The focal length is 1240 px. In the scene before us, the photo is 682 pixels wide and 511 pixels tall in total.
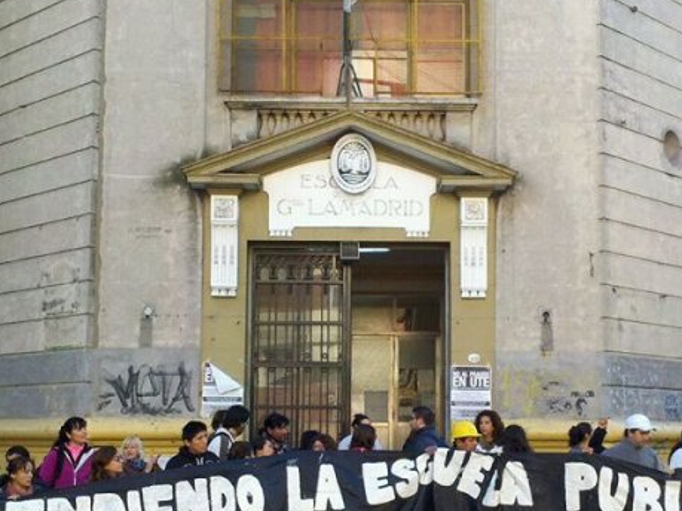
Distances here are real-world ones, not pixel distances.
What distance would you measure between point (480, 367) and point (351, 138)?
324 cm

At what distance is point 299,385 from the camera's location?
15321 millimetres

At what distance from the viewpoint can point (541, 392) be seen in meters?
15.1

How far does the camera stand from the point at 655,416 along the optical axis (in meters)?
15.8

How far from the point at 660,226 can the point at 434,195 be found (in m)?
3.20

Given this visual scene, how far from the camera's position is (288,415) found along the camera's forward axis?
50.1 feet

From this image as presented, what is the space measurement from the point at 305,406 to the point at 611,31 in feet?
20.4

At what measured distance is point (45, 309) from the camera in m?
15.7

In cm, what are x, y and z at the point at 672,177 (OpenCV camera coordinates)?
(446, -105, 1661)

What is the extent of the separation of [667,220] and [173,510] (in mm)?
9259

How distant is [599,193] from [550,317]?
1.69 metres

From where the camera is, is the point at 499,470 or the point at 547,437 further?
the point at 547,437

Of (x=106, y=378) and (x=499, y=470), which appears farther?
(x=106, y=378)

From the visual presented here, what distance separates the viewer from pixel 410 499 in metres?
10.2

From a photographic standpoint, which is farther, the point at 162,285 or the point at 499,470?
the point at 162,285

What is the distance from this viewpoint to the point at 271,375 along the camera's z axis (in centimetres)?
1529

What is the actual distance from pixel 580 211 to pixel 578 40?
2.22 m

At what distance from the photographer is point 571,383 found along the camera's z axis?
595 inches

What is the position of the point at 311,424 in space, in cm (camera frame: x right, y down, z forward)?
(-37, 209, 1524)

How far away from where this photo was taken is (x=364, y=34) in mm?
16108

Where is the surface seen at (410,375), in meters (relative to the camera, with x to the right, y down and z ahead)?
(1.04, 1.78, 18.35)
